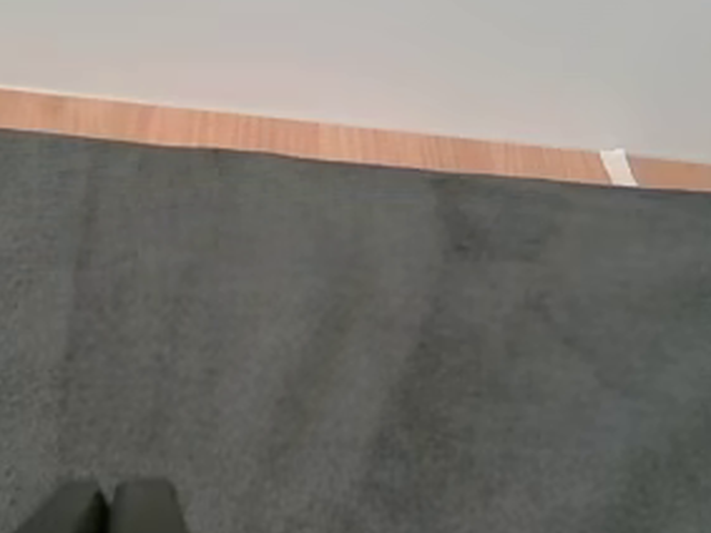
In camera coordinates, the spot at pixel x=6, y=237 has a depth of 0.365 meters.
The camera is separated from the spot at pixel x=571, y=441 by 0.324 meters.
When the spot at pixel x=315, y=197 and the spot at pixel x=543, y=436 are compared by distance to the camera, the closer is the spot at pixel x=543, y=436.
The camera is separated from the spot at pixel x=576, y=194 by 0.456 meters.
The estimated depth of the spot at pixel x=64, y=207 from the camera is 0.387 meters.
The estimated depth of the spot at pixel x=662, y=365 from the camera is 0.363 meters.
